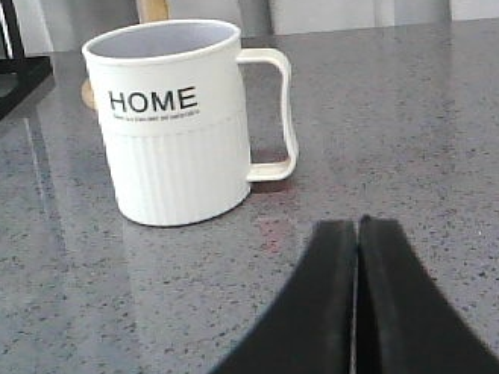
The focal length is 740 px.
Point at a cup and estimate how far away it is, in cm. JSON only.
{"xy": [167, 82], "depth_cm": 37.3}
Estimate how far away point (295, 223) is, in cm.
40.0
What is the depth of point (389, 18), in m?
0.77
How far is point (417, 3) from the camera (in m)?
0.77
